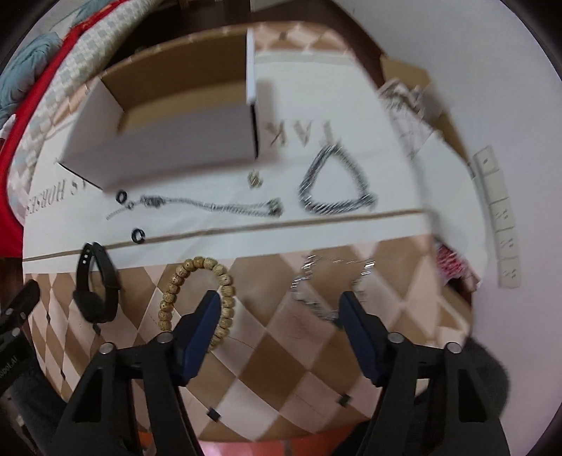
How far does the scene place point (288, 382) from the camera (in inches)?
6.14

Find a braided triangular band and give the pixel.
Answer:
(333, 182)

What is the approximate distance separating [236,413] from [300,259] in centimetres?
15.6

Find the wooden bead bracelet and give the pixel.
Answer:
[196, 280]

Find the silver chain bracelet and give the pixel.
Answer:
(316,280)

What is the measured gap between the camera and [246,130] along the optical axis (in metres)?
0.14

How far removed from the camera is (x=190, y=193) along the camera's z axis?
17.9 cm

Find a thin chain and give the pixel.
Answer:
(196,205)

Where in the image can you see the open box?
(175, 133)

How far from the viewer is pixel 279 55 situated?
0.22m

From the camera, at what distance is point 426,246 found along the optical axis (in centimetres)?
17.5

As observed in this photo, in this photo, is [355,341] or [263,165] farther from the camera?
[263,165]

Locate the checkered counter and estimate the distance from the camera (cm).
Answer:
[281, 364], 15.9 cm

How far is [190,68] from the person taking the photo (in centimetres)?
16.9

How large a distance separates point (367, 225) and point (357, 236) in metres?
0.01

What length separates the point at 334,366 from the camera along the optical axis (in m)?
0.16

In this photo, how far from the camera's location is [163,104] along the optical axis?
7.69 inches

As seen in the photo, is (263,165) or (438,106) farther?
(438,106)

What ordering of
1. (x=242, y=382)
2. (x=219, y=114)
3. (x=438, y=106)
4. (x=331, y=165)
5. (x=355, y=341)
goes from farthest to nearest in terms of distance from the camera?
(x=438, y=106)
(x=331, y=165)
(x=242, y=382)
(x=219, y=114)
(x=355, y=341)

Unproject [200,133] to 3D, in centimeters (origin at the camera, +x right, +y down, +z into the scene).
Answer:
(-5.8, -7.6, 13.7)

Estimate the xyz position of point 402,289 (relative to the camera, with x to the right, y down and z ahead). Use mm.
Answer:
(111, 46, 169)

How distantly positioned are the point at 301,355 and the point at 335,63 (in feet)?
1.14
